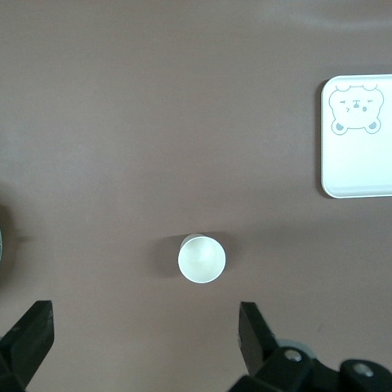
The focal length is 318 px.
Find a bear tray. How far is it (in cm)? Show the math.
Location: (367, 155)
Opposite edges: (372, 75), (372, 196)
Apparent span = 196 - 75 = 121 px
Physical span ~ 22.2 cm
Distance from the camera = focal length * physical span / apparent span = 318 * 22.2 / 121 = 58.3 cm
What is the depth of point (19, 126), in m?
0.57
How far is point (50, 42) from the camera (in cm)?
56.0
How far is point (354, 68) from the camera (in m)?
0.58
